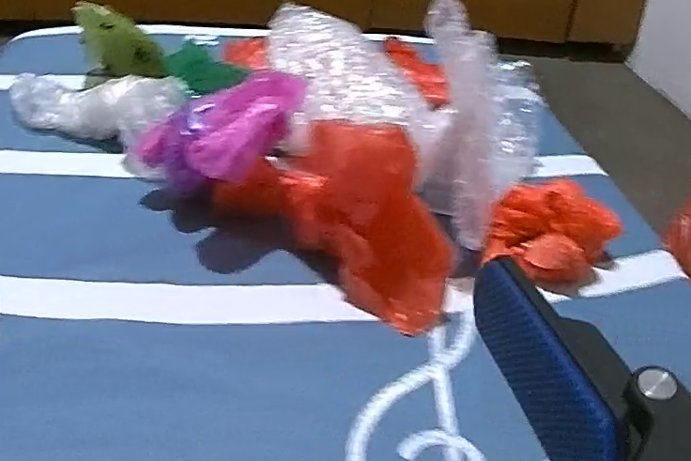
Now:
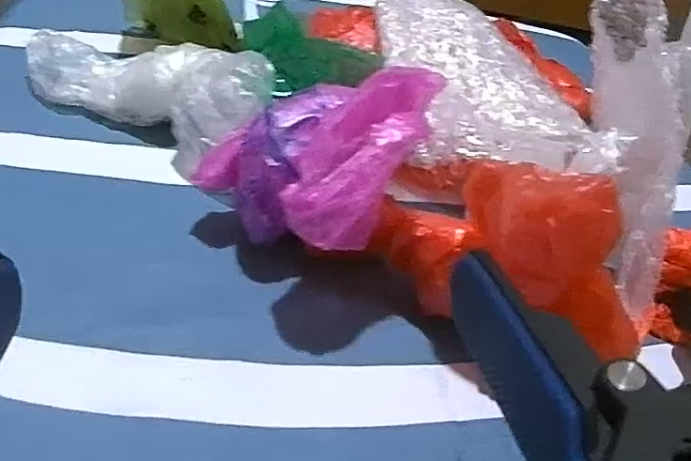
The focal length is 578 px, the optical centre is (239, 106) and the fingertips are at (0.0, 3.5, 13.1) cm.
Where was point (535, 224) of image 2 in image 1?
[353, 161]
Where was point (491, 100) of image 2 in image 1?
[351, 94]
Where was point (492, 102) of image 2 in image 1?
[351, 96]
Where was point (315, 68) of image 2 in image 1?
[221, 82]
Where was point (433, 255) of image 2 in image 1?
[297, 197]
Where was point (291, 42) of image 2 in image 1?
[203, 67]
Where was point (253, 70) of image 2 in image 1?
[173, 90]
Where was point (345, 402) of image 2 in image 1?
[243, 306]
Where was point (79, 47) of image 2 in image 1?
[50, 85]
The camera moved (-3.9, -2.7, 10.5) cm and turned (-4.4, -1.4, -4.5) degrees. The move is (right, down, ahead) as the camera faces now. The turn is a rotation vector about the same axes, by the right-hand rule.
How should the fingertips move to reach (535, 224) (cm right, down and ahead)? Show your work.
Same point in image 1: (353, 161)
Lens distortion: too large to triangulate
Depth ≈ 17.5 cm
Right of the camera ≈ 10.1 cm
Down from the camera ≈ 4.0 cm
From the fingertips = (right, down, depth) - fingertips = (10.1, 4.0, 17.5) - (0.0, 3.5, 13.1) = (10.1, 0.5, 4.4) cm
Between the fingers? no
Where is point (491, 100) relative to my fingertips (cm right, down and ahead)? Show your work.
Same point in image 1: (351, 94)
Lens distortion: too large to triangulate
Depth ≈ 25.3 cm
Right of the camera ≈ 11.8 cm
Down from the camera ≈ -0.3 cm
From the fingertips = (right, down, depth) - fingertips = (11.8, -0.3, 25.3) - (0.0, 3.5, 13.1) = (11.8, -3.8, 12.2) cm
Between the fingers? no
